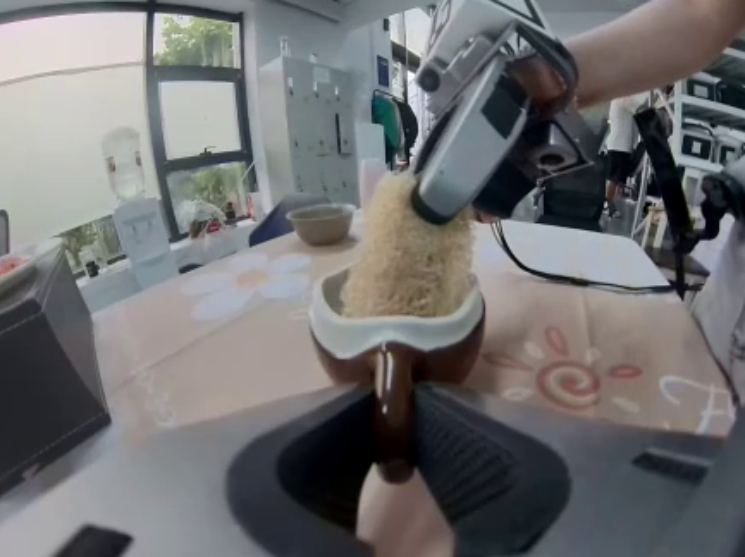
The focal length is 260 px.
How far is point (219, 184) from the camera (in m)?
2.192
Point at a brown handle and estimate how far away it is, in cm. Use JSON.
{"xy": [394, 459], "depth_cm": 9.0}
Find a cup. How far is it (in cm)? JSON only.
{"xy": [394, 353], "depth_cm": 11.2}
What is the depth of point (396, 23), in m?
3.495
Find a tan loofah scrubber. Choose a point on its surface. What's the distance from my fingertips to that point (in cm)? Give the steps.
Where the fingertips would meet: pixel (410, 374), depth ~ 11.0 cm
Tan loofah scrubber: pixel (410, 270), depth ~ 11.0 cm
Forward = object depth - fingertip depth = 11.0 - 11.0 = 0.0 cm
Right of the fingertips ~ -0.1 cm
Down from the fingertips ~ -4.7 cm
Straight-line distance = sqrt(forward**2 + right**2 + down**2) = sqrt(0.0**2 + (-0.1)**2 + (-4.7)**2) = 4.7 cm
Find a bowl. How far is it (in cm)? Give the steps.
Pixel: (319, 224)
Edge pixels: (293, 225), (350, 225)
Size in the image = 350 - 293 = 57 px
Actual size ~ 8.8 cm
Distance = focal length * actual size / size in the image = 260 * 8.8 / 57 = 40.1 cm
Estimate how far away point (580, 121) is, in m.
0.145
